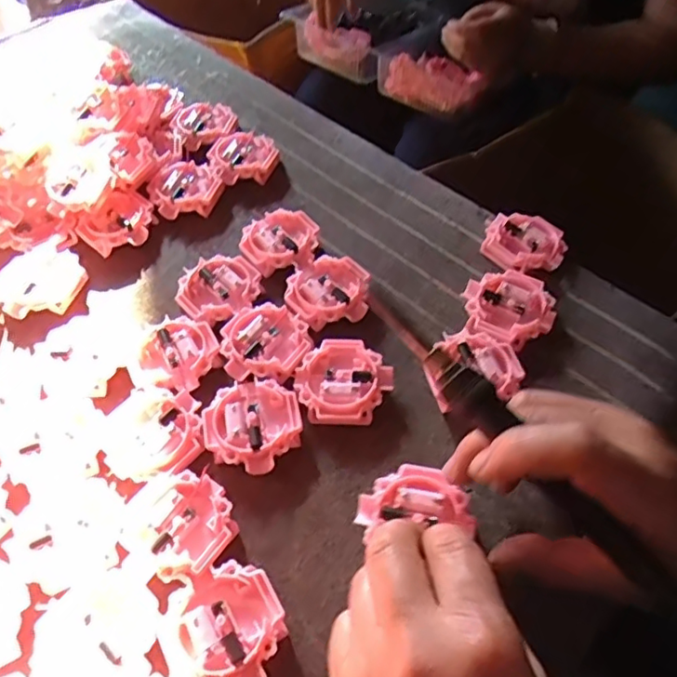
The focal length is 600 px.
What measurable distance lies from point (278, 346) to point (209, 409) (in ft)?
0.19

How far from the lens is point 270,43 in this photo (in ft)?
3.01

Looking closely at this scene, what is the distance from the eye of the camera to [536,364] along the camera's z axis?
1.168ft

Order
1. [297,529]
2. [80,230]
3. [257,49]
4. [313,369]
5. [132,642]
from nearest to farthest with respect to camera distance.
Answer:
[132,642], [297,529], [313,369], [80,230], [257,49]

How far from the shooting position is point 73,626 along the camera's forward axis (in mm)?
271

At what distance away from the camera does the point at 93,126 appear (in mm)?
462

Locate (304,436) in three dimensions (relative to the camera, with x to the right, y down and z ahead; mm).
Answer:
(-19, 55, 334)

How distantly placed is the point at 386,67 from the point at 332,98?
5.36 inches

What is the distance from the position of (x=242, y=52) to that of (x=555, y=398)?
2.704 feet

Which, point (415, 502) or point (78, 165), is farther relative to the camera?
point (78, 165)

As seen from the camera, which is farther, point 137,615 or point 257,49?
point 257,49

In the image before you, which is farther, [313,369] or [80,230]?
[80,230]

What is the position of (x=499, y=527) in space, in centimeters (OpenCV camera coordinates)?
(8.1, 9.5, 30.1)

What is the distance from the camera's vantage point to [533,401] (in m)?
0.27

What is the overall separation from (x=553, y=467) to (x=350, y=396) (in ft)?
0.43

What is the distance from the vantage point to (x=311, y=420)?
1.097 feet

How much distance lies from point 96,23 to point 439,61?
46.8 cm

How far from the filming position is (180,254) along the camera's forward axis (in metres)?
0.42

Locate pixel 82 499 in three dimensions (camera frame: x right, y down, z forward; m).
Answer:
(-0.131, 0.082, 0.306)

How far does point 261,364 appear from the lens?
34.9 cm

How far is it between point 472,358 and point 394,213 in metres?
0.14

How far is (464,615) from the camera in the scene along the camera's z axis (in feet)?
0.70

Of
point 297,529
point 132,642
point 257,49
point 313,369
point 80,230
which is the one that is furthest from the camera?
point 257,49
